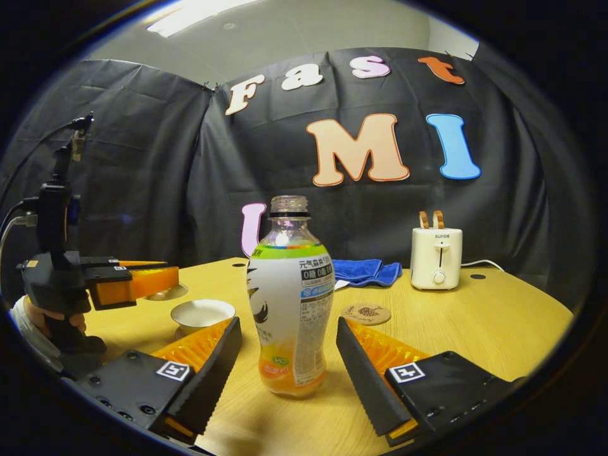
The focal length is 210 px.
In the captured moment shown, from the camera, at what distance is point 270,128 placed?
83.6 centimetres

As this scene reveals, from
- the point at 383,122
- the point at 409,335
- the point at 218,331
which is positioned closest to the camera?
the point at 218,331

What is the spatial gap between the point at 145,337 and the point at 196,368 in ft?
0.879

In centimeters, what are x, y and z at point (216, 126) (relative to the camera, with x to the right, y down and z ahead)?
(-46.5, -62.5, 89.4)

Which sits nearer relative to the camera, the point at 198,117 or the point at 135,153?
the point at 135,153

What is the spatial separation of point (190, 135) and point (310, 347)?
4.177ft

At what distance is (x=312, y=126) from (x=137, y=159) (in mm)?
933

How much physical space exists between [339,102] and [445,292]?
85.4 centimetres

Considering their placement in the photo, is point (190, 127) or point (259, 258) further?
point (190, 127)

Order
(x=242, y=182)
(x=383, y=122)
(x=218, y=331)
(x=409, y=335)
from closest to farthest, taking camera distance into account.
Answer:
1. (x=218, y=331)
2. (x=409, y=335)
3. (x=383, y=122)
4. (x=242, y=182)

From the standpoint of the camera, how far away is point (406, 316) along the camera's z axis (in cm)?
29.9

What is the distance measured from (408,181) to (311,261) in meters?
0.642

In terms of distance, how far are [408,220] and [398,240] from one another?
0.286ft

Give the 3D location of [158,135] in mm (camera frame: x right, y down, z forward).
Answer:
(-820, -614, 819)

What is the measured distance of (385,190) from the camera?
2.148 feet

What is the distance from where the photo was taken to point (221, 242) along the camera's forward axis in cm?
91.5

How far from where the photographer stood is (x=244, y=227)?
884 millimetres

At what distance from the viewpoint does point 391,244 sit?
2.152 ft

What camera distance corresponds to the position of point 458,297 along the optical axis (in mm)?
328

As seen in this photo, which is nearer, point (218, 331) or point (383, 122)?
point (218, 331)

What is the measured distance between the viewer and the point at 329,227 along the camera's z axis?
0.767 m

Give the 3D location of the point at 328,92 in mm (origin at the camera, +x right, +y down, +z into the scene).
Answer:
(118, -692, 714)

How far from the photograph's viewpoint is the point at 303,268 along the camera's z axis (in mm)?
113
